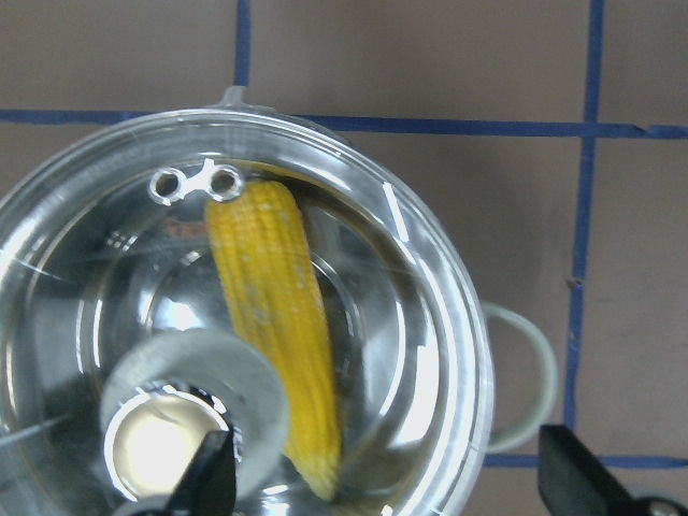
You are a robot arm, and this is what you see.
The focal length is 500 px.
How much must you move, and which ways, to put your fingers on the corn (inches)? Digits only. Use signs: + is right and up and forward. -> [-2.2, 2.1, 3.8]
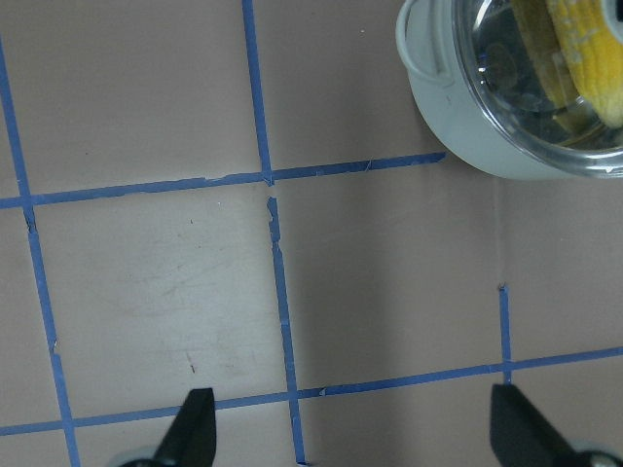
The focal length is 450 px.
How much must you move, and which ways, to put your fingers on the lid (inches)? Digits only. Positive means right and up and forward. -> [7.7, 7.4, 11.1]
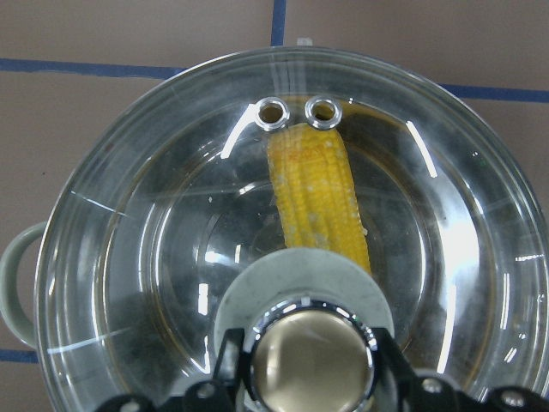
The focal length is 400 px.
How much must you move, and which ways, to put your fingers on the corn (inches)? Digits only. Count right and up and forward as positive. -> [0.3, 2.8, 2.9]
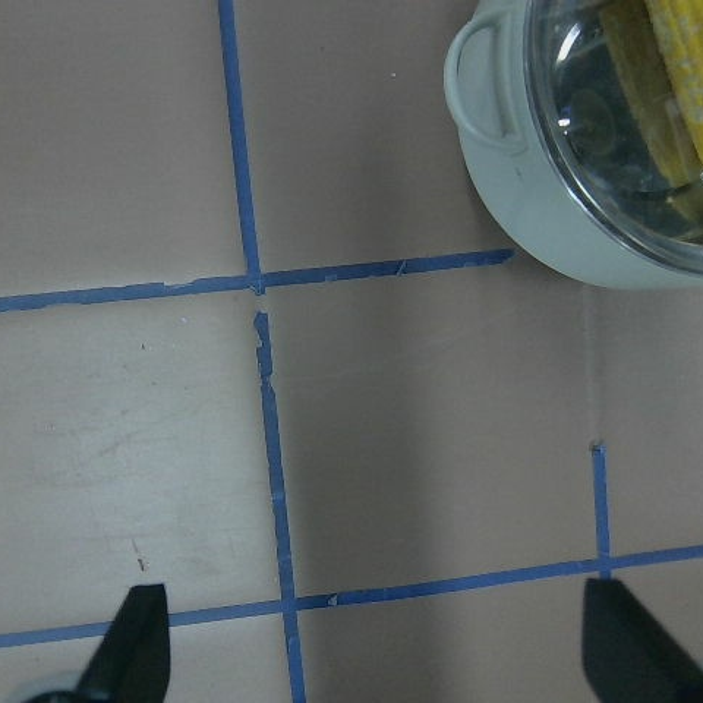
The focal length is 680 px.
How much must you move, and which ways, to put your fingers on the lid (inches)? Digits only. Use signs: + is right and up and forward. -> [8.0, 7.0, 11.8]
